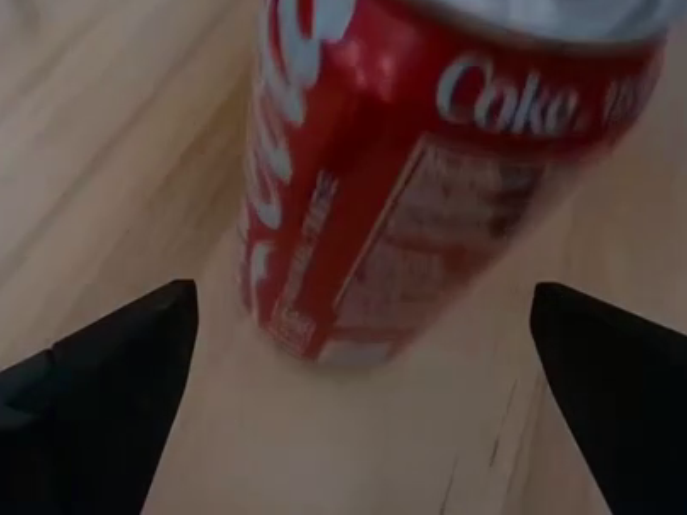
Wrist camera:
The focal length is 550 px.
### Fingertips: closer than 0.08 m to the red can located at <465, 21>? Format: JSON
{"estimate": true}

